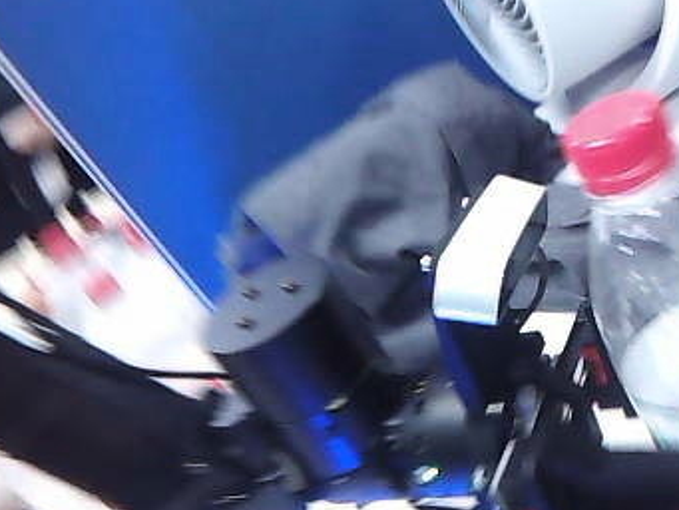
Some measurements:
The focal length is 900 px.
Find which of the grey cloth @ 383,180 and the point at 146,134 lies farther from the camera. I'd go with the point at 146,134.
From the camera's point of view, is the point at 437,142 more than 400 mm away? yes
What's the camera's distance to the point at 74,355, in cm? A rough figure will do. Maybe 38 cm.
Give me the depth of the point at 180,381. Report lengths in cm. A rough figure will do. It's roughly 41 cm from the lens.
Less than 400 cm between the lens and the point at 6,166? yes
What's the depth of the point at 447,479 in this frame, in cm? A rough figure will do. Roughly 35 cm from the viewpoint.
